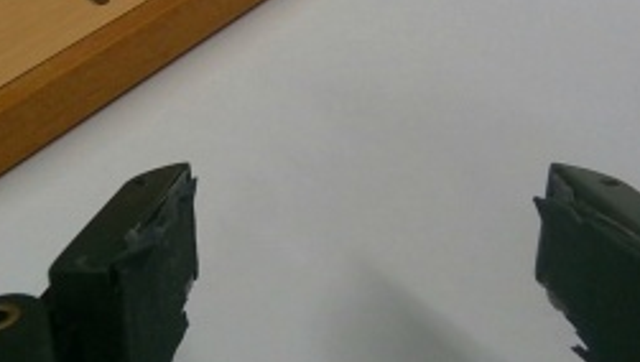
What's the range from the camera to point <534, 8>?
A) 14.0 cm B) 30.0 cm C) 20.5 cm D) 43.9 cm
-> C
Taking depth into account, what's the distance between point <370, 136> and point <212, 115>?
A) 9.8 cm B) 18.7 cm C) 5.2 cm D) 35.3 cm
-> C
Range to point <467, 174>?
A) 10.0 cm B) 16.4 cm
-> B
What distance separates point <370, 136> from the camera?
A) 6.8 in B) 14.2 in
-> A
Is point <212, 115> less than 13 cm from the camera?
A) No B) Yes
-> A
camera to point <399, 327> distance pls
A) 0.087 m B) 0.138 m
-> B
